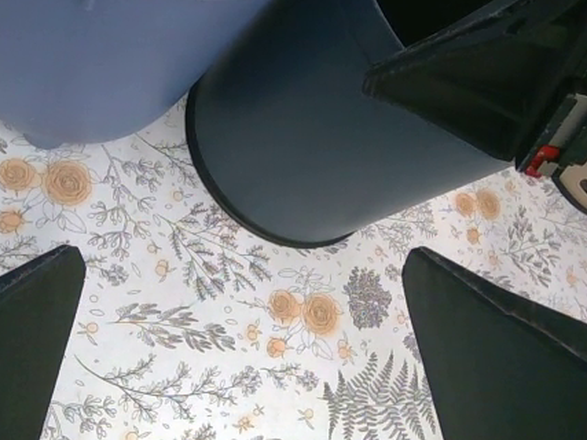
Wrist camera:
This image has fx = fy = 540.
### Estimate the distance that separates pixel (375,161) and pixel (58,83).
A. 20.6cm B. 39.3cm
A

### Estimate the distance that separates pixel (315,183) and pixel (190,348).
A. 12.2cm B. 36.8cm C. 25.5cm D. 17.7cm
D

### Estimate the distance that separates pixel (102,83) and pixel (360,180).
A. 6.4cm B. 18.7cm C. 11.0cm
B

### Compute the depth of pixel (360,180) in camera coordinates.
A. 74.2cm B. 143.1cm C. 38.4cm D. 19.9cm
C

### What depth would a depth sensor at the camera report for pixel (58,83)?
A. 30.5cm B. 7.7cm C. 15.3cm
A

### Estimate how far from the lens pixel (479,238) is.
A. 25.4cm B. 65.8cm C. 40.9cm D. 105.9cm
B

